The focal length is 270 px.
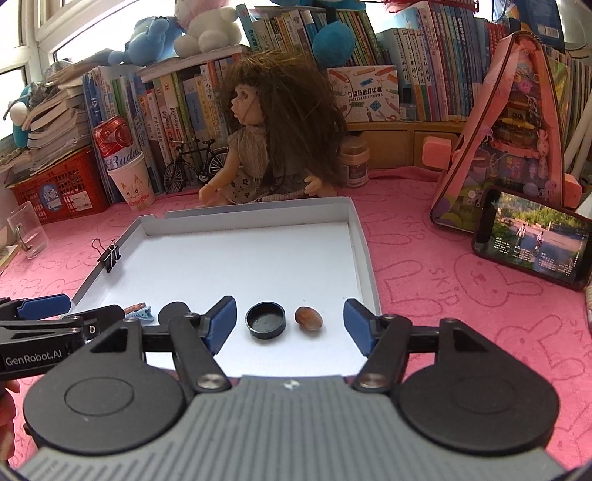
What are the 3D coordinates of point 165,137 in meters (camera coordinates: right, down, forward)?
(-0.251, -0.193, 0.481)

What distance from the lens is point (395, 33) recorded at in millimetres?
344

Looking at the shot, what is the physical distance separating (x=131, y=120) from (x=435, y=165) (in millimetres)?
535

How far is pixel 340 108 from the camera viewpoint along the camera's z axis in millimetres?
416

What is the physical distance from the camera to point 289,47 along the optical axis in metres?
0.414

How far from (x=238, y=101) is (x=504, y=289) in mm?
397

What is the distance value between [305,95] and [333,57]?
0.466ft

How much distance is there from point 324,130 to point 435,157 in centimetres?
14.7

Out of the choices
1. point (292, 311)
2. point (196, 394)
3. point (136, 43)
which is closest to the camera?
point (196, 394)

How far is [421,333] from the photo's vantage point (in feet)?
0.264

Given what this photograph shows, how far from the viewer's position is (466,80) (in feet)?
1.256

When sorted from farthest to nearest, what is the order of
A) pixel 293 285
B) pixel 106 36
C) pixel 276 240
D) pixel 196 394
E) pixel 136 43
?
pixel 106 36 → pixel 136 43 → pixel 276 240 → pixel 293 285 → pixel 196 394

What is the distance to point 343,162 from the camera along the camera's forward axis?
400 millimetres

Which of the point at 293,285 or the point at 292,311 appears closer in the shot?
the point at 292,311

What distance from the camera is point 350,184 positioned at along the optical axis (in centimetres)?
41.8

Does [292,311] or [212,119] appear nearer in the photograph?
[292,311]

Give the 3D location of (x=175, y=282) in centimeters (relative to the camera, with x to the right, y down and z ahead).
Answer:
(-13.1, 5.2, 28.7)

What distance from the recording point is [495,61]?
0.680 ft

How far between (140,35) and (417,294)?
0.640 meters

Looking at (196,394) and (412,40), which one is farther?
(412,40)

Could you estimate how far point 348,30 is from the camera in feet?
1.149

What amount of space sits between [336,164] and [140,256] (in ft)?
0.991

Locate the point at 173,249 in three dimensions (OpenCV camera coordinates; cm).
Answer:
(-15.7, 1.8, 33.9)
